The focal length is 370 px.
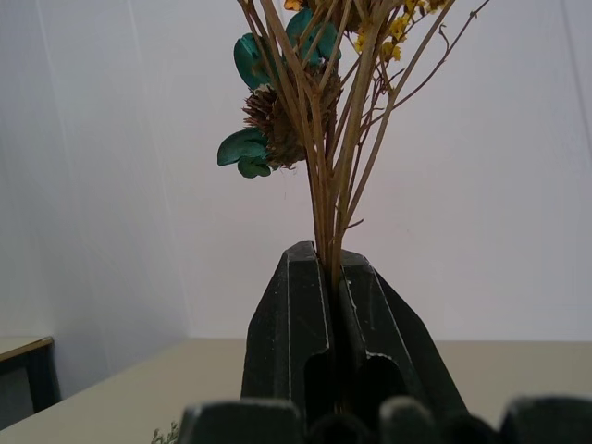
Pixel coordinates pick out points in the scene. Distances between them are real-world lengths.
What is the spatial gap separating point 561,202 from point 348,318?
0.546 metres

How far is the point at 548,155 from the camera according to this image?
484 mm

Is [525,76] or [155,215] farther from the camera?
[155,215]

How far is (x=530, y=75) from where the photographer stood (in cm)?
48.1

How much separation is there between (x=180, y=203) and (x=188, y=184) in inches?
1.79

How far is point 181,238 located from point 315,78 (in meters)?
0.757

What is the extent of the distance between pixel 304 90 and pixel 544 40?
0.544 m

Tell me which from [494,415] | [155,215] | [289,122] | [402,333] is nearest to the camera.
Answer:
[402,333]

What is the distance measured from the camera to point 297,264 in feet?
0.251

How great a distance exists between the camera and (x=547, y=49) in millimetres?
470

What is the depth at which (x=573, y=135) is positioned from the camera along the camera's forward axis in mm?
468

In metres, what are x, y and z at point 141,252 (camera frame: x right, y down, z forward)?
(-0.350, 0.072, 0.846)

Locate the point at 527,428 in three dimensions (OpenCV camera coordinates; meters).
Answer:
(0.029, 0.025, 0.044)

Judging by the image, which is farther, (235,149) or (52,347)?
(52,347)

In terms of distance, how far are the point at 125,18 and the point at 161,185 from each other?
37.5cm

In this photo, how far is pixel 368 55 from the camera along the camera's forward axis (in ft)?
0.269

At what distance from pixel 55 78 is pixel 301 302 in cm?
105.9

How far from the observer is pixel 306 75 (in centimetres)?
8.4

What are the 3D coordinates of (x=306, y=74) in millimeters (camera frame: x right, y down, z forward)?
(3, -34, 84)

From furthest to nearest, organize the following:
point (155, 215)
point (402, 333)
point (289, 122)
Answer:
1. point (155, 215)
2. point (289, 122)
3. point (402, 333)

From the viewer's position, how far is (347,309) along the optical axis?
6.7 cm

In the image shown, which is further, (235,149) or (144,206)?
(144,206)

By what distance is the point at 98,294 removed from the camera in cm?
91.7
